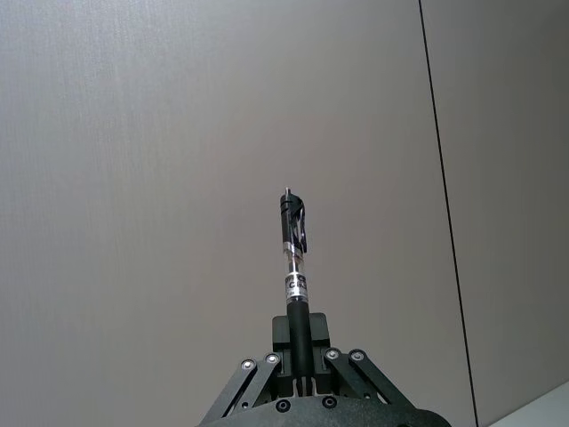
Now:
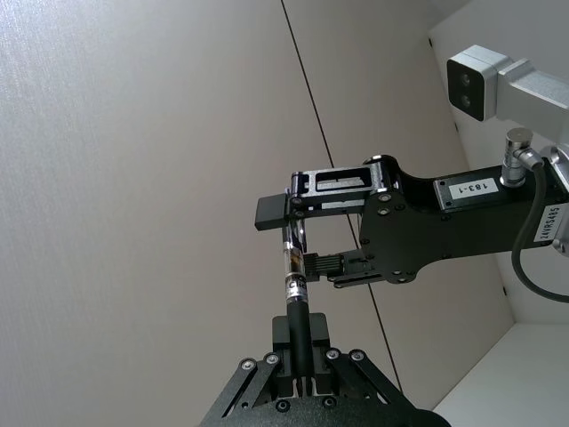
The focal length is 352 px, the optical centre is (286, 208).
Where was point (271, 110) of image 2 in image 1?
[383, 68]
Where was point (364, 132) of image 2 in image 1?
[481, 105]
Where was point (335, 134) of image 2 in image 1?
[447, 104]
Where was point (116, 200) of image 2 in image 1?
[221, 138]
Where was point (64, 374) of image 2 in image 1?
[157, 291]
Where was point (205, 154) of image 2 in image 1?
[310, 105]
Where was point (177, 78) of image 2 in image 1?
[293, 23]
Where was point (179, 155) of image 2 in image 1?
[284, 102]
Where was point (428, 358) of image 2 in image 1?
[508, 363]
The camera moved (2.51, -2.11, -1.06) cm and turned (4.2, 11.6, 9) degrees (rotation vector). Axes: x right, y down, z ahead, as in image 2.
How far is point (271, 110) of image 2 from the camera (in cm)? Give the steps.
Same point in image 1: (383, 68)
Lens distortion: small
Without the rotation = (383, 68) rotated by (-4.2, -11.6, -9) degrees = (289, 93)
Parallax in x = 289 − 271 = 18 px
Pixels from centre = 289 − 286 = 3 px
Depth = (focal length × move right − pixels from centre × move ahead) / parallax = (352 × 2.51 − 3 × (-1.06)) / 18 = (883.52 − (-3.18)) / 18 = 886.7 / 18 = 49.3 cm
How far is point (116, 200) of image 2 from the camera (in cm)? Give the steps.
Same point in image 1: (221, 138)
Lens distortion: small
Without the rotation = (221, 138) rotated by (-4.2, -11.6, -9) degrees = (136, 178)
Parallax in y = 178 − 200 = -22 px
Pixels from centre = 178 − 208 = -30 px
Depth = (focal length × move down − pixels from centre × move ahead) / parallax = (352 × (-2.11) − (-30) × (-1.06)) / (-22) = (-742.72 − 31.8) / (-22) = -774.52 / (-22) = 35.2 cm
